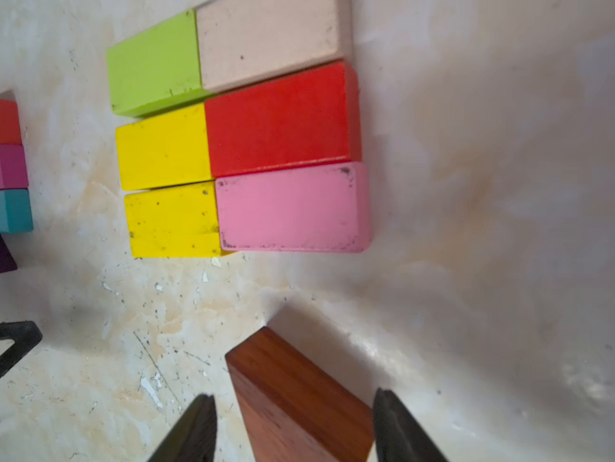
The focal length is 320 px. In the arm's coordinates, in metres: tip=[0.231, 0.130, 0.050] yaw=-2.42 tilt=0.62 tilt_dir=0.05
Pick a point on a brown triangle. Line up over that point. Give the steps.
Brown triangle: pixel (296, 408)
Spot straight below the gripper: (344, 351)
Error right in the picture ≈ -0.008 m
Error up in the picture ≈ -0.012 m
Picture right, in the arm's axes = (cos(yaw), sin(yaw)) = (cos(-2.42), sin(-2.42)) = (-0.751, -0.661)
Picture up, in the arm's axes = (-sin(yaw), cos(yaw)) = (0.661, -0.751)
Move = error right * picture right + error up * picture up = -0.008 * (-0.751, -0.661) + (-0.012) * (0.661, -0.751) = (-0.002, 0.014) m
New position = tip + move = (0.231, 0.130) + (-0.002, 0.014) = (0.229, 0.144) m
Length of the move = sqrt((-0.002)^2 + 0.014^2) = 0.014 m
Already lined up (within 0.02 m)? 0.014 < 0.02, so yes
